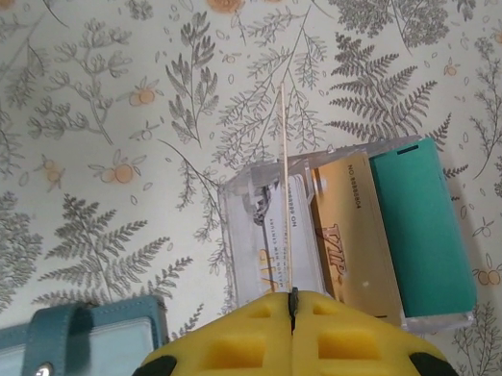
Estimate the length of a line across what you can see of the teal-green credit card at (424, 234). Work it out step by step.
Real size ~ 9.0 cm
Opposite edges: (404, 146), (443, 314)
Apparent size = sqrt((443 - 404)**2 + (314 - 146)**2) = 172 px
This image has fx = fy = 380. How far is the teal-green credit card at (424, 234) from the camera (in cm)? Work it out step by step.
Distance = focal length * real size / apparent size = 380 * 9.0 / 172 = 19.9 cm
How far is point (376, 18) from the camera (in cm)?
31.4
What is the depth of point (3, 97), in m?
0.25
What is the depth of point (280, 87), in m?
0.28
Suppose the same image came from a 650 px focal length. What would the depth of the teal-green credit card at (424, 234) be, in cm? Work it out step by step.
Distance = focal length * real size / apparent size = 650 * 9.0 / 172 = 34.0 cm
